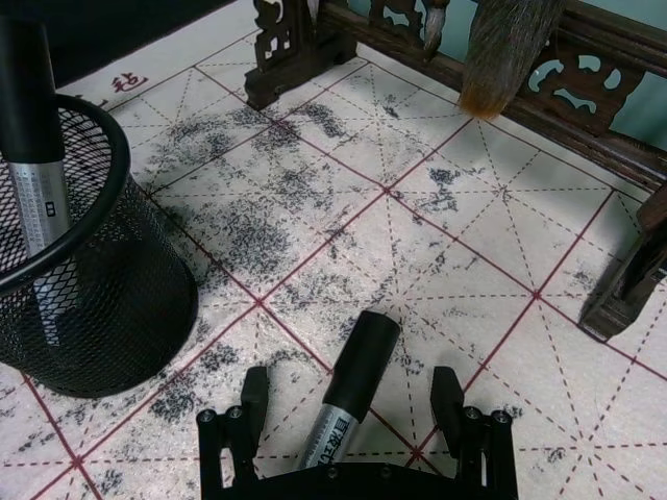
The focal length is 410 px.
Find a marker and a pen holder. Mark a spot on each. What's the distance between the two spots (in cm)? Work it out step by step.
Marker: at (365, 356), depth ≈ 17.5 cm
Pen holder: at (115, 286), depth ≈ 14.3 cm
Offset in the image plane ≈ 9.6 cm
Depth offset = 17.5 − 14.3 = 3.2 cm
Distance = √(offset in the image plane² + depth offset²) = √(9.6² + 3.2²) = 10.1 cm
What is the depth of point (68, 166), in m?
0.175
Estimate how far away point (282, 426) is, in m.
0.175
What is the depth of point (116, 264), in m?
0.140
